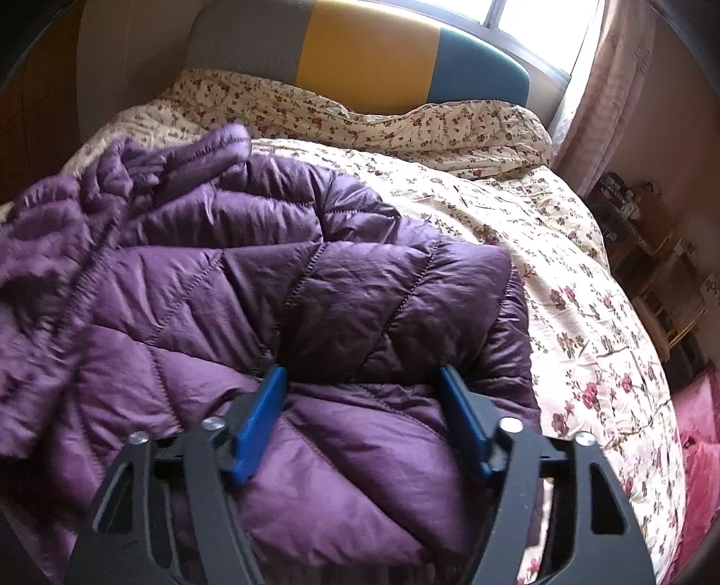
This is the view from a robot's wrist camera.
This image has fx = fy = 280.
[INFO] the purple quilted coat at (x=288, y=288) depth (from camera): 119 mm.
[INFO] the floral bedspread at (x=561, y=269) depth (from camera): 256 mm.
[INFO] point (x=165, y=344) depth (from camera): 100 mm.
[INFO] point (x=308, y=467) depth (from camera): 77 mm.
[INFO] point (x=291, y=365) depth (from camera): 112 mm.
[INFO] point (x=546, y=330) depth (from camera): 186 mm.
